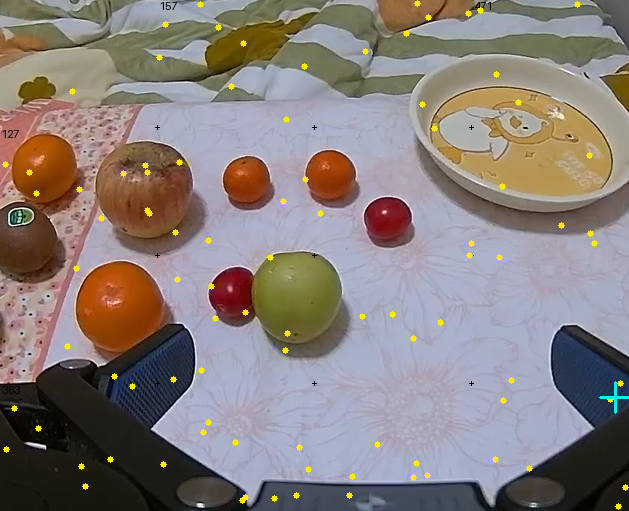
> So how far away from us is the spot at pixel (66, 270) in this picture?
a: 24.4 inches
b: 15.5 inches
b
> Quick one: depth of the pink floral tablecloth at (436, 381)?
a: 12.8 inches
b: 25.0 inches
a
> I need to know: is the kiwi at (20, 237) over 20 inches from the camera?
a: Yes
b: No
b
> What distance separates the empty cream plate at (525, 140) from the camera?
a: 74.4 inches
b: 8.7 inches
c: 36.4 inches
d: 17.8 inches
d
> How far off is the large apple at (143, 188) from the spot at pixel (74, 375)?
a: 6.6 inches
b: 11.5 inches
b
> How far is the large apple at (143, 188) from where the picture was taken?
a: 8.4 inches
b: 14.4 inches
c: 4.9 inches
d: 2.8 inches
b
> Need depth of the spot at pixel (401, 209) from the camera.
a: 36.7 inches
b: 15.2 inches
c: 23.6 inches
b
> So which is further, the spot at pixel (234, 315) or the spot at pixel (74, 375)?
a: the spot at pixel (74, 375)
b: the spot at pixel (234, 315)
b
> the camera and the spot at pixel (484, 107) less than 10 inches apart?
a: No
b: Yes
a
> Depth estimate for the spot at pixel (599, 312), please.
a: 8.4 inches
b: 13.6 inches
b
